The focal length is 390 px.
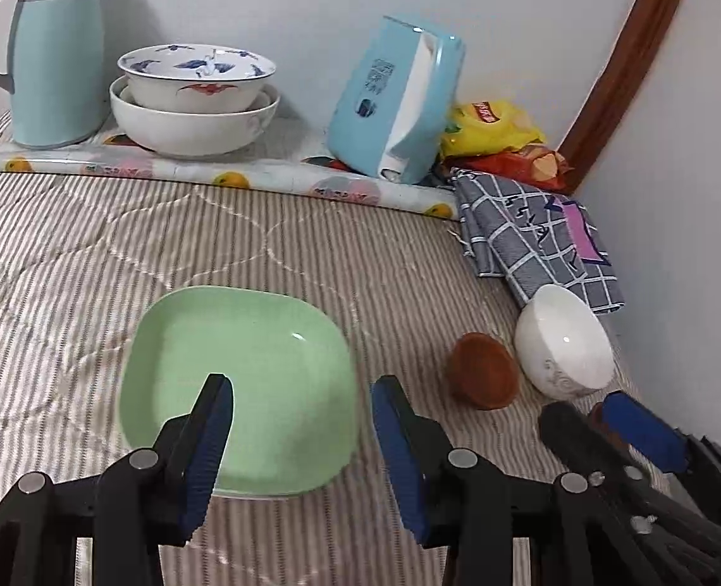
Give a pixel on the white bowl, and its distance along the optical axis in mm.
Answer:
(561, 340), 381 mm

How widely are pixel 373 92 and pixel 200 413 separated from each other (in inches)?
15.94

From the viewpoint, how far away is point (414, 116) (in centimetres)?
38.2

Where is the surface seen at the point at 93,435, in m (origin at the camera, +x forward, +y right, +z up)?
(0.193, -0.165, -0.093)

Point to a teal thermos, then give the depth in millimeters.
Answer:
[55,47], 243 millimeters

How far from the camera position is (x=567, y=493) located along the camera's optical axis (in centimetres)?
6.9

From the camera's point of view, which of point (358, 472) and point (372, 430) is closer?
point (358, 472)

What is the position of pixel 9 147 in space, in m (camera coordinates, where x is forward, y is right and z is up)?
(0.290, -0.400, 0.173)

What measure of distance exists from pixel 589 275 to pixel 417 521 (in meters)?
0.52

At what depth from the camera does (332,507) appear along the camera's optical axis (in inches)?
8.88

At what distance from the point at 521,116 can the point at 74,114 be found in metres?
0.60

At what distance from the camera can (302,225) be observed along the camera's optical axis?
1.246 ft

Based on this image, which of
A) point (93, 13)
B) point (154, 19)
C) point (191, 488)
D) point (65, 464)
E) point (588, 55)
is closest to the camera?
point (191, 488)

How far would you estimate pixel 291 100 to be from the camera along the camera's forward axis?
50.3 centimetres

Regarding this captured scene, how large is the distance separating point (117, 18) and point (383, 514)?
60.2 cm

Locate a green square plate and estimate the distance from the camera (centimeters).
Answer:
(245, 383), 25.1 centimeters

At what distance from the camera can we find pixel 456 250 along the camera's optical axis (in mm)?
448

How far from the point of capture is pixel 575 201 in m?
0.55

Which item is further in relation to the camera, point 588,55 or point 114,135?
point 588,55

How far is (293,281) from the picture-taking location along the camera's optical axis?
0.33 meters
